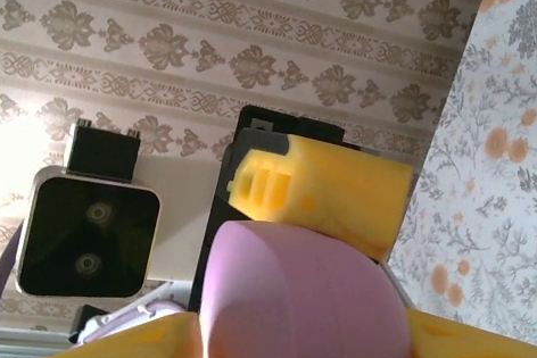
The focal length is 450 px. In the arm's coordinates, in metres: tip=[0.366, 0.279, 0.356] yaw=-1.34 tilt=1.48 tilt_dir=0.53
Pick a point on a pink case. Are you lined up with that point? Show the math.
Pink case: at (307, 342)
Going straight down, the gripper lands at: (292, 330)
Gap right in the picture ≈ 0.023 m
Gap up in the picture ≈ -0.014 m
Picture right, in the arm's axes = (cos(yaw), sin(yaw)) = (cos(-1.34), sin(-1.34)) = (0.229, -0.973)
Picture up, in the arm's axes = (-sin(yaw), cos(yaw)) = (0.973, 0.229)
Move = gap right × picture right + gap up × picture up = 0.023 × (0.229, -0.973) + (-0.014) × (0.973, 0.229) = (-0.008, -0.026) m
New position = tip + move = (0.366, 0.279) + (-0.008, -0.026) = (0.358, 0.253) m
Length of the move = √((-0.008)² + (-0.026)²) = 0.027 m
Lined up (within 0.02 m)? 0.027 ≥ 0.02, so no
